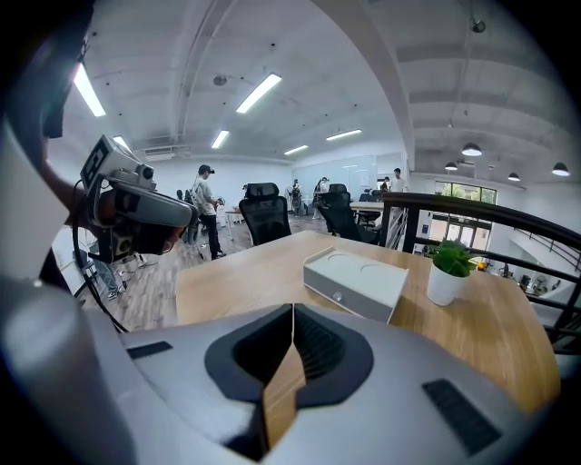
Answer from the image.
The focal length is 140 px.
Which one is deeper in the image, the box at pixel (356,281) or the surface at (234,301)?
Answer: the surface at (234,301)
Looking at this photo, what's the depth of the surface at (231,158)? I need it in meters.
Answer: 4.78 meters
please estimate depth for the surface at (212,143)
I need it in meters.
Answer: 3.41 meters
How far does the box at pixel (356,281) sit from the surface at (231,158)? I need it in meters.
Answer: 6.09 meters
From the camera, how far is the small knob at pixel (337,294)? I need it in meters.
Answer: 0.30 meters
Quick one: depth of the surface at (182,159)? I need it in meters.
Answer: 3.75 meters
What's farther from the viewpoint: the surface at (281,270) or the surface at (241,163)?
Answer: the surface at (241,163)
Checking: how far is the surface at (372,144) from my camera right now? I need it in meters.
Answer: 3.92 meters
